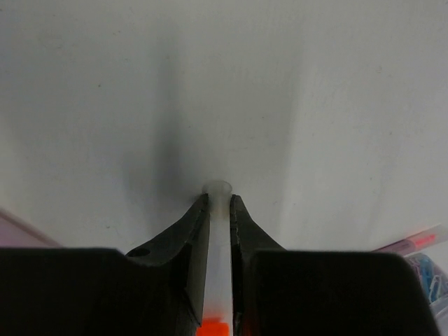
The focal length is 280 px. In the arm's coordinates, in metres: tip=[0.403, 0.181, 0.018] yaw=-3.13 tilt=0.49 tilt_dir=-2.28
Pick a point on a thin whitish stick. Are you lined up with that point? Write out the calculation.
Thin whitish stick: at (218, 231)
Going straight down, the gripper lands at: (217, 196)
Error right in the image ≈ 0.001 m
Error up in the image ≈ -0.027 m
Image right, in the arm's axes = (cos(yaw), sin(yaw)) = (cos(-3.13), sin(-3.13)) = (-1.000, -0.012)
Image up, in the arm's axes = (-sin(yaw), cos(yaw)) = (0.012, -1.000)
Move = error right × image right + error up × image up = 0.001 × (-1.000, -0.012) + (-0.027) × (0.012, -1.000) = (-0.001, 0.027) m
Goal = tip + move = (0.403, 0.181) + (-0.001, 0.027) = (0.402, 0.208) m
Length of the move = √((-0.001)² + 0.027²) = 0.027 m
Lined up (within 0.02 m)? 0.027 ≥ 0.02, so no
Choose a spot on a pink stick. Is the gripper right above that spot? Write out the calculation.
Pink stick: at (413, 242)
Going straight down, the gripper lands at: (217, 196)
Error right in the image ≈ 0.184 m
Error up in the image ≈ -0.095 m
Image right, in the arm's axes = (cos(yaw), sin(yaw)) = (cos(-3.13), sin(-3.13)) = (-1.000, -0.012)
Image up, in the arm's axes = (-sin(yaw), cos(yaw)) = (0.012, -1.000)
Move = error right × image right + error up × image up = 0.184 × (-1.000, -0.012) + (-0.095) × (0.012, -1.000) = (-0.185, 0.093) m
Goal = tip + move = (0.403, 0.181) + (-0.185, 0.093) = (0.218, 0.274) m
Length of the move = √((-0.185)² + 0.093²) = 0.207 m
Lined up (within 0.02 m)? 0.207 ≥ 0.02, so no
